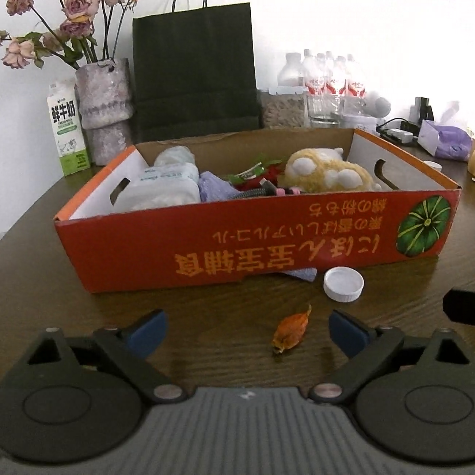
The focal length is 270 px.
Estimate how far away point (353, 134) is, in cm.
37.0
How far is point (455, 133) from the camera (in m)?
0.483
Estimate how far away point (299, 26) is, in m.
0.526
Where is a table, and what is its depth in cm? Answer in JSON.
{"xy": [68, 311], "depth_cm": 19.0}
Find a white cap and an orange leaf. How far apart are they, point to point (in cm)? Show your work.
White cap: pixel (343, 284), depth ≈ 19.0 cm
Orange leaf: pixel (291, 331), depth ≈ 15.5 cm
Offset across the image ≈ 4.9 cm
Depth offset = 19.0 - 15.5 = 3.5 cm
Straight-line distance = √(offset across the image² + depth offset²) = √(4.9² + 3.5²) = 6.0 cm
